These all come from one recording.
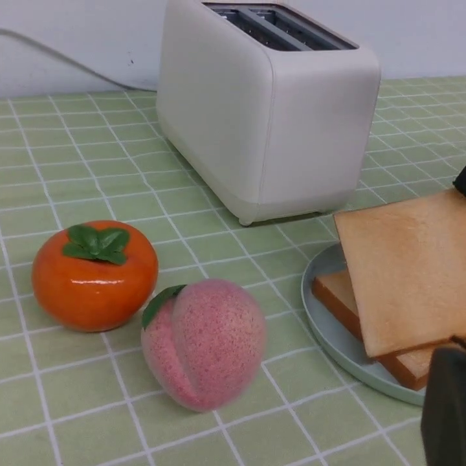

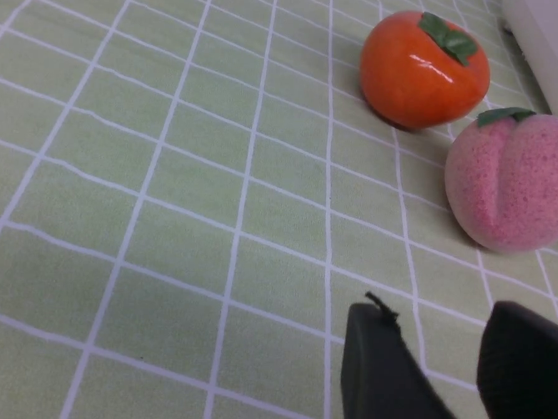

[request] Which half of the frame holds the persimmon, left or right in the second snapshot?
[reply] right
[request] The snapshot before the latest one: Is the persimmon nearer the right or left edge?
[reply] left
